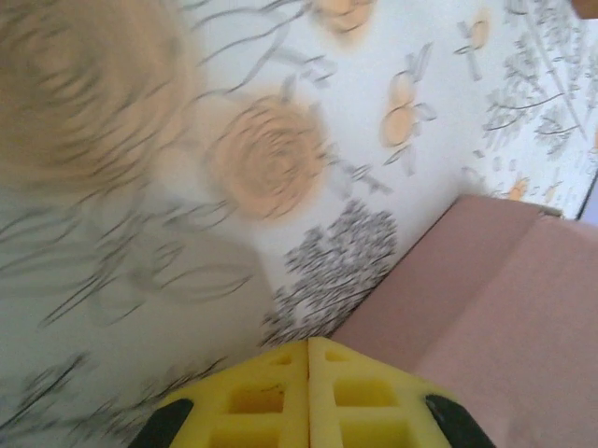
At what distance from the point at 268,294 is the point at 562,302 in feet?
0.254

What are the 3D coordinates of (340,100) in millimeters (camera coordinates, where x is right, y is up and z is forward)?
(9, 30, 87)

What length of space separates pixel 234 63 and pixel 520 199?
0.542 feet

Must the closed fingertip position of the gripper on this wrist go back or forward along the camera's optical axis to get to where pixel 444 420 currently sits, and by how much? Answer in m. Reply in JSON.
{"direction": "back", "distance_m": 0.037}

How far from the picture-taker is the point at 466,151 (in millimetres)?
131

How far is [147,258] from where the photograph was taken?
71 mm

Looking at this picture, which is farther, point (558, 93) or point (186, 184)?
point (558, 93)

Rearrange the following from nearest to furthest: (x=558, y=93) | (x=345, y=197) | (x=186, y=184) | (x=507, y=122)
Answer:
1. (x=186, y=184)
2. (x=345, y=197)
3. (x=507, y=122)
4. (x=558, y=93)

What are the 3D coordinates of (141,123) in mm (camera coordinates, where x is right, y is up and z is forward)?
(-28, 17, 62)

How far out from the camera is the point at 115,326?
0.072 m

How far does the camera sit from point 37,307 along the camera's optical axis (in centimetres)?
6.2

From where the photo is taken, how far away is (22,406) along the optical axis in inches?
2.59

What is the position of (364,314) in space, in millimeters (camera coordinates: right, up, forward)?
(20, -29, 118)

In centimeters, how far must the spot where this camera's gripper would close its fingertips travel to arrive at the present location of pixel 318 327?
1.9

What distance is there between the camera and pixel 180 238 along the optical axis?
7.4 centimetres

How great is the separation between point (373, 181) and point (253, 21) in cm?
5.4

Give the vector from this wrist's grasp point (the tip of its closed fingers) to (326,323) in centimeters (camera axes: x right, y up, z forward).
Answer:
(0.6, 0.3, 2.1)

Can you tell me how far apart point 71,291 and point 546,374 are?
4.12 inches

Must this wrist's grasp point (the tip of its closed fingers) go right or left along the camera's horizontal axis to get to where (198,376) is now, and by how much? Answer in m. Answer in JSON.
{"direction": "left", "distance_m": 0.027}

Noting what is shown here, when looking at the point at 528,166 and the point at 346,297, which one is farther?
the point at 528,166

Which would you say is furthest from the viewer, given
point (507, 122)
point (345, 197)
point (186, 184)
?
point (507, 122)

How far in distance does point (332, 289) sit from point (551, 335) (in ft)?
0.190

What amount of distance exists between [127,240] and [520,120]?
6.12 inches

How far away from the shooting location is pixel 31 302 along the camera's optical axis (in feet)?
0.200

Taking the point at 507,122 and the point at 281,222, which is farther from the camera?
the point at 507,122

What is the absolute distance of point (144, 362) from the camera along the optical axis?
0.078 metres

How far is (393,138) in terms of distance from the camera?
4.09 inches
